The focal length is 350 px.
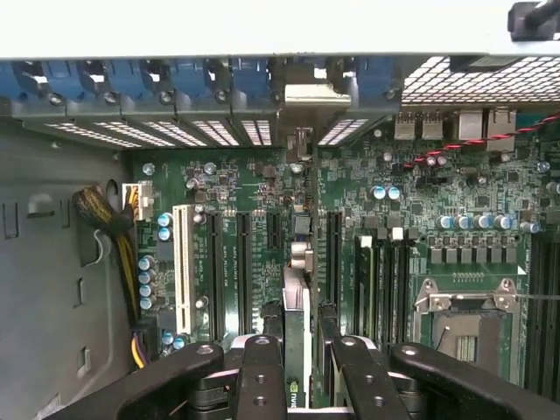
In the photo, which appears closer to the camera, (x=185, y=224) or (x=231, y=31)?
(x=231, y=31)

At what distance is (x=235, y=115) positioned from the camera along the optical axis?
0.429 ft

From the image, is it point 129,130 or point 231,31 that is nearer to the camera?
point 231,31

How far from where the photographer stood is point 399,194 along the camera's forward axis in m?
0.229

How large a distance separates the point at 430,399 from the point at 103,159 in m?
0.205

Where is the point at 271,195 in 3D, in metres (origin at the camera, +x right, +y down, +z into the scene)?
(-0.005, -0.013, 0.237)

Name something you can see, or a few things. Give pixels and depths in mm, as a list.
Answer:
- gpu (296, 323): 134 mm

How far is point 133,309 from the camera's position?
9.34 inches

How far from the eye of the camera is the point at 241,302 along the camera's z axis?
0.240 metres

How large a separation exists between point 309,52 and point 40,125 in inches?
4.57

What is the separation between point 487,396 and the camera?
79 mm

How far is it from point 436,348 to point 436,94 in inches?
6.82

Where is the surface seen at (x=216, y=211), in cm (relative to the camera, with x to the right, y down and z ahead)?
(-4.3, -0.2, 23.5)

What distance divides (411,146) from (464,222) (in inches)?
2.44

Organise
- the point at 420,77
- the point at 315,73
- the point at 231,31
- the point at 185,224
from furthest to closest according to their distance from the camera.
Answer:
the point at 185,224 > the point at 420,77 > the point at 315,73 > the point at 231,31

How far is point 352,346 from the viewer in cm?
10.6

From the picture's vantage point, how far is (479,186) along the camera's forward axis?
23.6cm

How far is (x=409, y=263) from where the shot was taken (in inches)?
9.44
